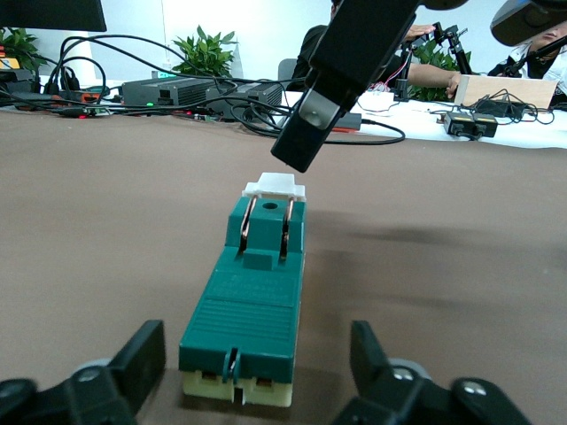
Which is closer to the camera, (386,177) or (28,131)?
(386,177)

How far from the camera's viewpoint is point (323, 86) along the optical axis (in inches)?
7.78

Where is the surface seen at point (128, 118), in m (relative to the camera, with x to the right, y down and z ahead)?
(-0.289, -0.181, 0.628)

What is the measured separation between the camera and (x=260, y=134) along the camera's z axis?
0.558 m

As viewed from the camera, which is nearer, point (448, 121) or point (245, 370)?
point (245, 370)

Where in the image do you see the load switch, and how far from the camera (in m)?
[258,283], 0.160 m

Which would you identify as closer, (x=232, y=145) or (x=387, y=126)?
(x=232, y=145)

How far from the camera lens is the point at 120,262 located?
8.77 inches

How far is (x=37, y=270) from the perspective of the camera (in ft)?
0.691

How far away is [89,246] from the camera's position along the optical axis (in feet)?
0.782

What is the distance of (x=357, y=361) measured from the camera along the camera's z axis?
0.138 meters

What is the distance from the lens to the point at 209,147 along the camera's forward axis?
479 millimetres

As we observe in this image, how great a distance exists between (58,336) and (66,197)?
0.612 ft

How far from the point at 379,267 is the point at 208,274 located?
11.4cm

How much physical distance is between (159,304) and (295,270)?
0.265 ft

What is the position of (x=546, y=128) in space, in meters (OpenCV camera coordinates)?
(0.617, -0.208, 0.807)

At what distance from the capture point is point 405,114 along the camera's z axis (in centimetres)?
89.1

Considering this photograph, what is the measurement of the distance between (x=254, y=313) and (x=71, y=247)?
16.5cm
